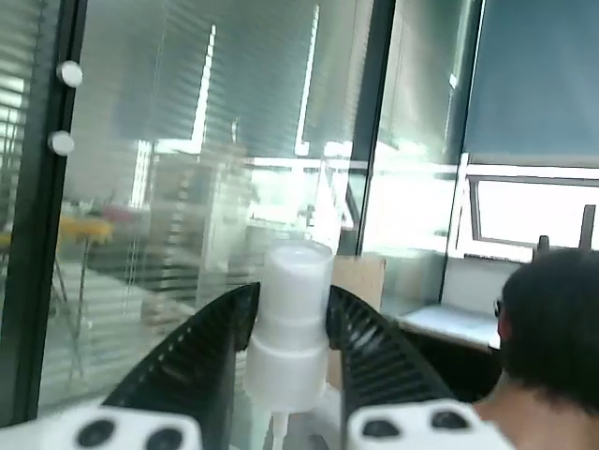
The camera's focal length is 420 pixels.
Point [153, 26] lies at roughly 69.5cm from the camera.
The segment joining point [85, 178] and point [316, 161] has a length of 55.0cm.
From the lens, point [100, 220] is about 66.8cm away.
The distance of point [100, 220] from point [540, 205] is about 154.6cm.
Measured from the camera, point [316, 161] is 105.0cm away.
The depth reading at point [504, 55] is 176.3cm.
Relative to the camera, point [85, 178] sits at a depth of 64.2cm.
